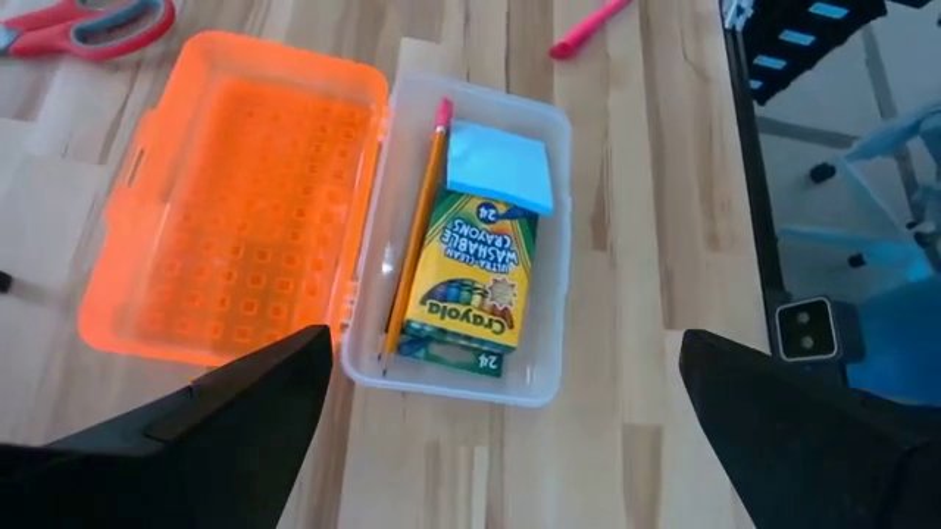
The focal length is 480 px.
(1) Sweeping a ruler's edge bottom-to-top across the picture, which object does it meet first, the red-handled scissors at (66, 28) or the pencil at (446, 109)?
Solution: the pencil
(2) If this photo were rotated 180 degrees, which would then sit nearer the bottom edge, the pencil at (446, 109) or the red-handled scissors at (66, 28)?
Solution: the red-handled scissors
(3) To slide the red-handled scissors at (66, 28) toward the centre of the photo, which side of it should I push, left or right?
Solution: left
